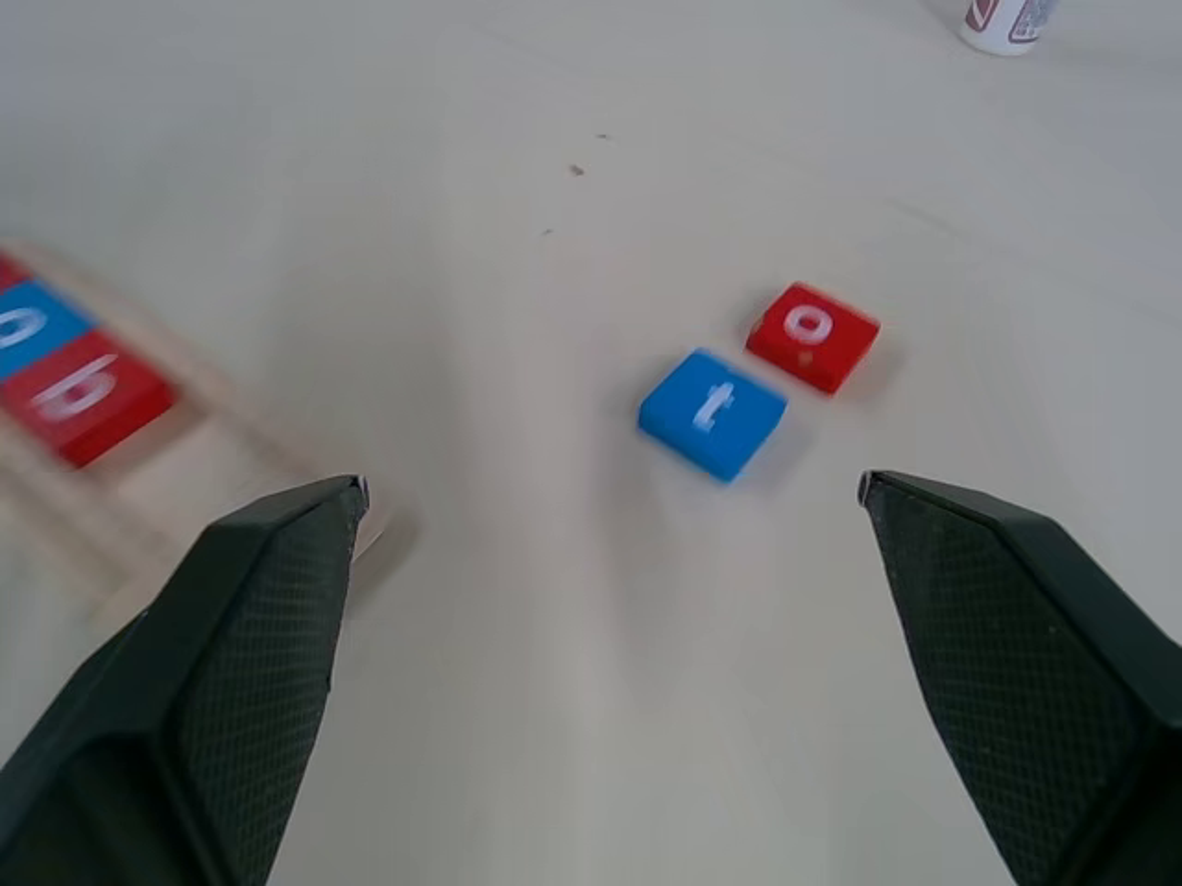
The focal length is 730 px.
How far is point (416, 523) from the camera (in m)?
0.202
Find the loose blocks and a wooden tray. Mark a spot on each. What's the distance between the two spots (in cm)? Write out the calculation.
Loose blocks: pixel (711, 414), depth ≈ 21.5 cm
Wooden tray: pixel (187, 462), depth ≈ 20.7 cm
Difference across the image ≈ 15.2 cm
Depth difference = 21.5 - 20.7 = 0.8 cm
Distance = √(difference across the image² + depth difference²) = √(15.2² + 0.8²) = 15.2 cm
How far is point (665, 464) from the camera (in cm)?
21.7
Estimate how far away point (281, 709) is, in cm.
7.3
